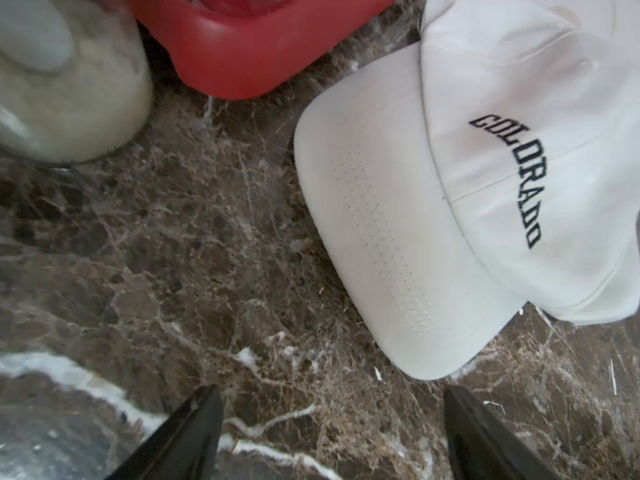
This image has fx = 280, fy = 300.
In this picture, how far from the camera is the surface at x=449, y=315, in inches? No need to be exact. around 6in
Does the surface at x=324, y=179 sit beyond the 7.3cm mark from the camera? yep
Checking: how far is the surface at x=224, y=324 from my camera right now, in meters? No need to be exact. around 0.13m
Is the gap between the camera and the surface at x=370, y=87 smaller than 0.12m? nope
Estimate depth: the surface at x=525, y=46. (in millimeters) around 164mm
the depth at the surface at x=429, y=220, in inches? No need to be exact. around 6in
